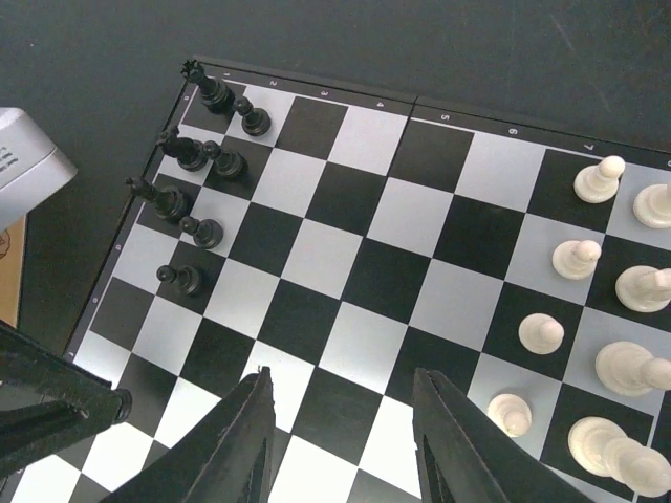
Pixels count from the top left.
Along the viewing direction, how far away is the point at [630, 430], in centimetres? Round it.
15 centimetres.

Give me the range from the camera to the point at [125, 198]. (in centimetres) Round it.
26 centimetres.

Tell me the distance from the camera to the point at [652, 311]. (in centimetres) Round it.
15 centimetres.

What is the distance between the camera and the point at [352, 194], in centimetres? Round it.
20 centimetres.

what's the gap in depth from the point at [580, 247] to the point at [402, 236]
(in centimetres) Round it.
4 centimetres.

